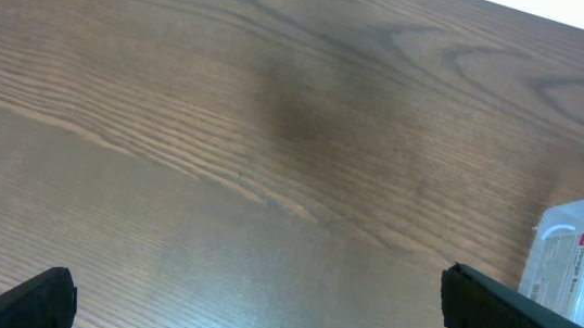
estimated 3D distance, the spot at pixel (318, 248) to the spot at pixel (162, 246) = 167 millimeters
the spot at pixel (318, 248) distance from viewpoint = 380 millimeters
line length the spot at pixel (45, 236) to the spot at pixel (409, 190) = 402 millimeters
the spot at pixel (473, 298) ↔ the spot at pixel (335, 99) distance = 366 millimeters
